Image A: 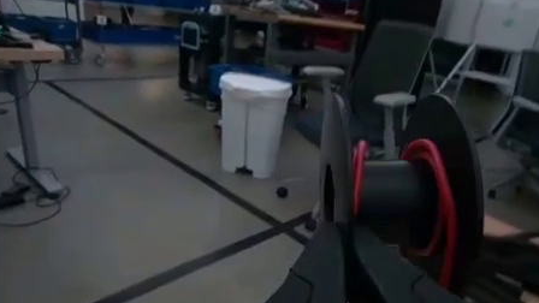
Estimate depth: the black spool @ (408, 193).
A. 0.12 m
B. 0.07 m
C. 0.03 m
A. 0.12 m
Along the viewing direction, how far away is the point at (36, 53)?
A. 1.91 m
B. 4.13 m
A. 1.91 m
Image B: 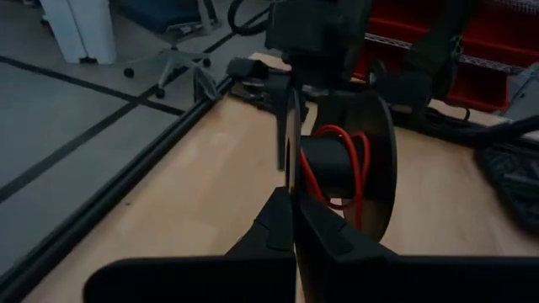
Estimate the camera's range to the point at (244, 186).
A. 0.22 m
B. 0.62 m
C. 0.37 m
C. 0.37 m
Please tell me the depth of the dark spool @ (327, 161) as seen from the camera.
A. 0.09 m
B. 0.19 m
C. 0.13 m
C. 0.13 m
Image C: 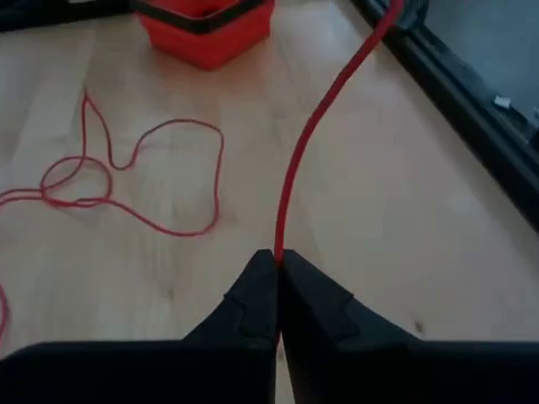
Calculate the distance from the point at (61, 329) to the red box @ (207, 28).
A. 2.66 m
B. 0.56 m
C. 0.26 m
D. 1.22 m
C. 0.26 m
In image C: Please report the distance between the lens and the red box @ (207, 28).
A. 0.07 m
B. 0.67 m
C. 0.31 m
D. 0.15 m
C. 0.31 m
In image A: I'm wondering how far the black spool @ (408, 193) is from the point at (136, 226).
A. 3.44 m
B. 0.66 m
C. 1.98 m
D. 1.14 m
C. 1.98 m
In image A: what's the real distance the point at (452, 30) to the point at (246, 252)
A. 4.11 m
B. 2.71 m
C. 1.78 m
A. 4.11 m
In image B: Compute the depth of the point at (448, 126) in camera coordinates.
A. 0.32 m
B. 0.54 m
B. 0.54 m
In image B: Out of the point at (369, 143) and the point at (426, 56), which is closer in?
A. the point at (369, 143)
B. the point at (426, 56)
A. the point at (369, 143)
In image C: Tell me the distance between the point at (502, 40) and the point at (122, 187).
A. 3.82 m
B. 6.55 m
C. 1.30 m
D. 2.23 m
D. 2.23 m
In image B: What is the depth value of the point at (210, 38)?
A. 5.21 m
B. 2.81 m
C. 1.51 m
B. 2.81 m
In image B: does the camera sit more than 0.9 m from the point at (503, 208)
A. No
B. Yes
A. No
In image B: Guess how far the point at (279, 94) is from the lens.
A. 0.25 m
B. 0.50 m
A. 0.25 m
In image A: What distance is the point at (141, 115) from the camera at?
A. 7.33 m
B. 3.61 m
B. 3.61 m
